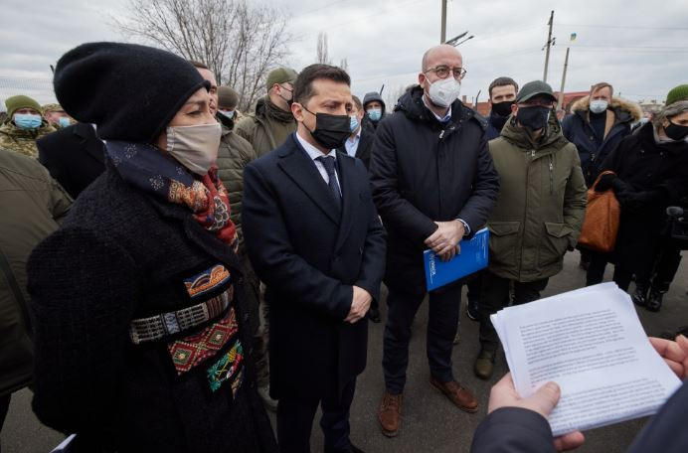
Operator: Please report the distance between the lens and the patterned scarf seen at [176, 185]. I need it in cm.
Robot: It's roughly 92.4 cm from the lens.
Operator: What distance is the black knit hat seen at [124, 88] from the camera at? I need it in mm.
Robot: Approximately 864 mm.
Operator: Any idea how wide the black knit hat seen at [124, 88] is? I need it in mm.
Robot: 200 mm or so.
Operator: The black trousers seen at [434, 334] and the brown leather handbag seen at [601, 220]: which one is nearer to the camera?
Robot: The black trousers is in front.
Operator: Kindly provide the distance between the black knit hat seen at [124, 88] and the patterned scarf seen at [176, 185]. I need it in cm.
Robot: Straight line: 22.3 cm.
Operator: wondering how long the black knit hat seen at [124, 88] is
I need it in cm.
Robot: I'd say 33.1 cm.
